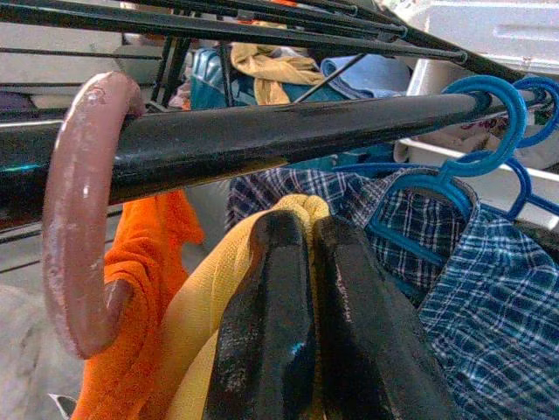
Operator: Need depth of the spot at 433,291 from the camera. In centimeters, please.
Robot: ~24.7 cm.
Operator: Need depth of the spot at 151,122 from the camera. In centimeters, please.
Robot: ~8.3 cm.
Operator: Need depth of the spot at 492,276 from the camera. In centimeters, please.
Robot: ~23.9 cm.
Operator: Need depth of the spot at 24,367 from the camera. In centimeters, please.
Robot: ~86.7 cm.
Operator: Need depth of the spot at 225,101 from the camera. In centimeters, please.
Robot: ~87.2 cm.
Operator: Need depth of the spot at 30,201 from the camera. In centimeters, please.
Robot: ~6.5 cm.
